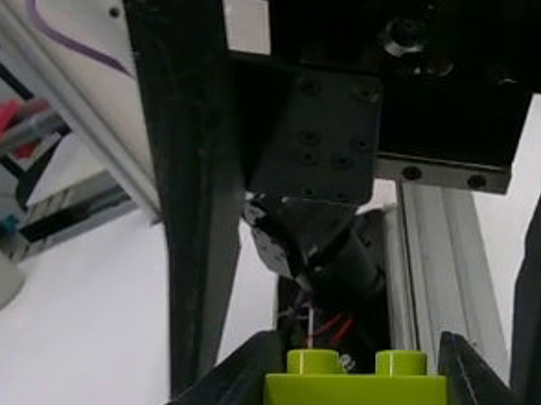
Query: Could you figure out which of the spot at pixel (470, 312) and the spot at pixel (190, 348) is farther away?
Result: the spot at pixel (470, 312)
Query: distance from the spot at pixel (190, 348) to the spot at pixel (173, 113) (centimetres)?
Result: 5.5 centimetres
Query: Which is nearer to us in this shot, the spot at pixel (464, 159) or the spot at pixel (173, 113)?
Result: the spot at pixel (173, 113)
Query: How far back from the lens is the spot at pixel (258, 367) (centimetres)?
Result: 12.2 centimetres
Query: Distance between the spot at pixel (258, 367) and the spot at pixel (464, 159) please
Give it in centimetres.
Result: 11.4 centimetres
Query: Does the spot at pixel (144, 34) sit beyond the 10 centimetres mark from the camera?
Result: yes
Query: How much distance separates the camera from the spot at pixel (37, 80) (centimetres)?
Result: 81.8 centimetres
